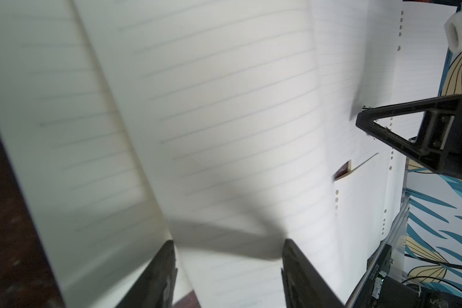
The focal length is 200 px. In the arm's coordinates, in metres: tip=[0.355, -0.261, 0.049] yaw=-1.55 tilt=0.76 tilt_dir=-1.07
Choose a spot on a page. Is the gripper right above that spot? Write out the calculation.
Page: pixel (100, 225)
Spot straight below the gripper: (196, 219)
Offset right in the picture: about -0.047 m
Offset up in the picture: about 0.014 m (measured parallel to the ground, though from here the point appears below the landing spot)
Picture right, in the arm's axes = (cos(yaw), sin(yaw)) = (cos(-1.55), sin(-1.55)) = (0.021, -1.000)
Picture up, in the arm's axes = (-sin(yaw), cos(yaw)) = (1.000, 0.021)
Move = offset right * picture right + offset up * picture up = -0.047 * (0.021, -1.000) + 0.014 * (1.000, 0.021) = (0.013, 0.047) m
Goal = tip + move = (0.355, -0.261) + (0.013, 0.047) = (0.368, -0.214) m
Distance to move = sqrt(0.013^2 + 0.047^2) = 0.049 m
Lined up (within 0.02 m)? 0.049 >= 0.02, so no
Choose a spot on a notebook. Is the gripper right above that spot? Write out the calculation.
Notebook: pixel (228, 75)
Spot straight below the gripper: (196, 219)
Offset right in the picture: about -0.006 m (measured parallel to the ground, though from here the point appears right of the landing spot)
Offset up in the picture: about 0.073 m
Picture right, in the arm's axes = (cos(yaw), sin(yaw)) = (cos(-1.55), sin(-1.55)) = (0.021, -1.000)
Picture up, in the arm's axes = (-sin(yaw), cos(yaw)) = (1.000, 0.021)
Move = offset right * picture right + offset up * picture up = -0.006 * (0.021, -1.000) + 0.073 * (1.000, 0.021) = (0.073, 0.008) m
Goal = tip + move = (0.355, -0.261) + (0.073, 0.008) = (0.428, -0.253) m
Distance to move = sqrt(0.073^2 + 0.008^2) = 0.073 m
Lined up (within 0.02 m)? 0.073 >= 0.02, so no
